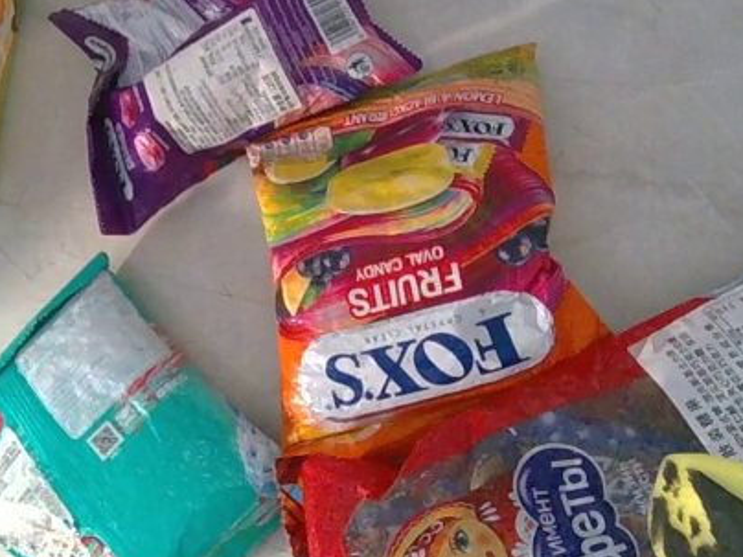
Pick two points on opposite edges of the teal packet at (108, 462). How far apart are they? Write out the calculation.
True span: about 11.3 cm
Edge pixels: (12, 550), (202, 379)
Apparent span = sqrt((202 - 12)^2 + (550 - 379)^2) = 256 px
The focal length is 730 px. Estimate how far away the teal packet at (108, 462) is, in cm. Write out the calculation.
Depth = focal length * true span / apparent span = 730 * 11.3 / 256 = 32.2 cm
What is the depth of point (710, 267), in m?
0.27
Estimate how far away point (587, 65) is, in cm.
30.6
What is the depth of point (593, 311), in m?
0.26
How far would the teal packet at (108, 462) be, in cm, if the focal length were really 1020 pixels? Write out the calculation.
Depth = focal length * true span / apparent span = 1020 * 11.3 / 256 = 45.0 cm
